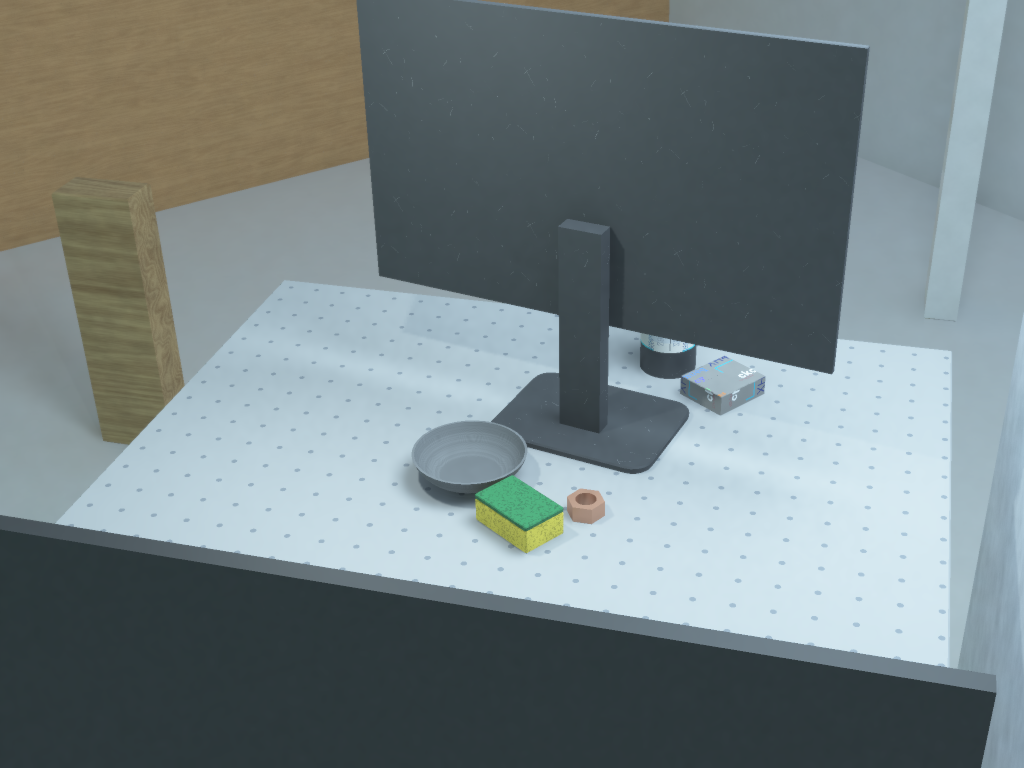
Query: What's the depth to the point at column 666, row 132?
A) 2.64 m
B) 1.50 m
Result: B) 1.50 m
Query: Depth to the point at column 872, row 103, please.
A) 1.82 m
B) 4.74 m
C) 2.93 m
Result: B) 4.74 m
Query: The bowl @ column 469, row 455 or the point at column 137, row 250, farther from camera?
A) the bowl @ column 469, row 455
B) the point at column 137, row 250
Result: B) the point at column 137, row 250
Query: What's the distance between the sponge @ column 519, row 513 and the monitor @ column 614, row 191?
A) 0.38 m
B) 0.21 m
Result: A) 0.38 m
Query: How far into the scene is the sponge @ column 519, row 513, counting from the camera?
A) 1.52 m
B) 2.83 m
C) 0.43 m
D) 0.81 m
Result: A) 1.52 m
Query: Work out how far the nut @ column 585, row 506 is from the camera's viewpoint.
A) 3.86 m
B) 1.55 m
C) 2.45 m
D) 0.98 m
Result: B) 1.55 m
